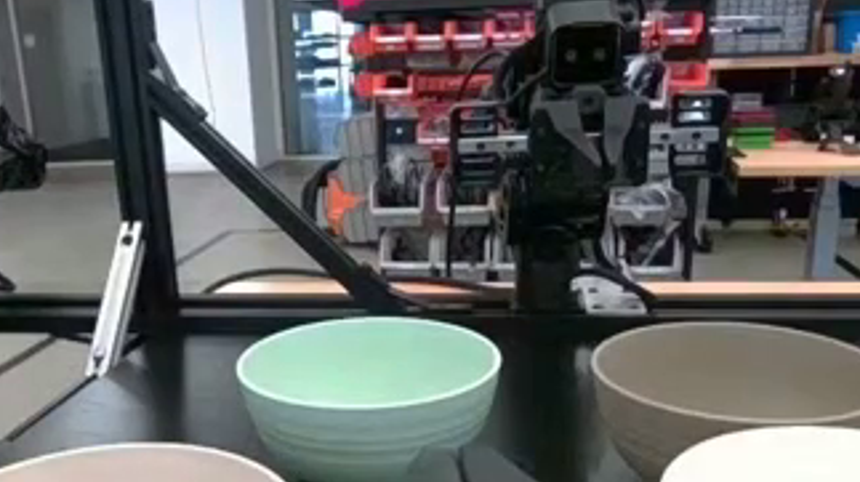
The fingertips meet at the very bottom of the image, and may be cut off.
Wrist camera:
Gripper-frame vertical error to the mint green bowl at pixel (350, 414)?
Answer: 13.5 cm down
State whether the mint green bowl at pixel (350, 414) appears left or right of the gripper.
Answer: Left
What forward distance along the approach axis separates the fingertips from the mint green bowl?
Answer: ~29.6 cm
